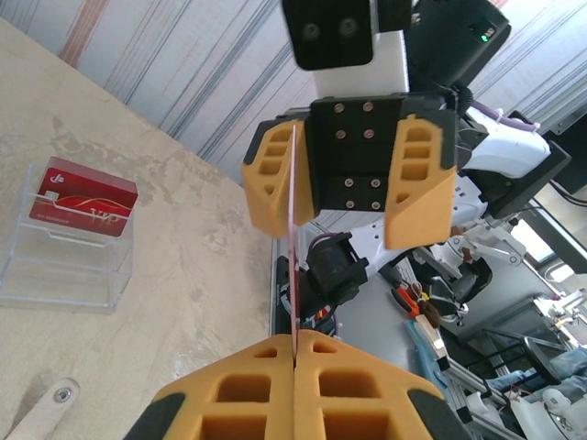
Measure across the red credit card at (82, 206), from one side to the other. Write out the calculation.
Real size ≈ 6.3 cm
Opposite edges: (76, 227), (95, 170)
Size in the image = √((95 − 76)² + (227 − 170)²) = 60 px
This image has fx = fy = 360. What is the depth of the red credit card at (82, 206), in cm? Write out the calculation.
Depth = focal length × real size ÷ size in the image = 360 × 6.3 ÷ 60 = 37.8 cm
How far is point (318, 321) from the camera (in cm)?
58.6
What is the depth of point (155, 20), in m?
0.622
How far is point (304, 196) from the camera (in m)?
0.194
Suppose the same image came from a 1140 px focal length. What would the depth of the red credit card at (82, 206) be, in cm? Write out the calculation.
Depth = focal length × real size ÷ size in the image = 1140 × 6.3 ÷ 60 = 119.7 cm
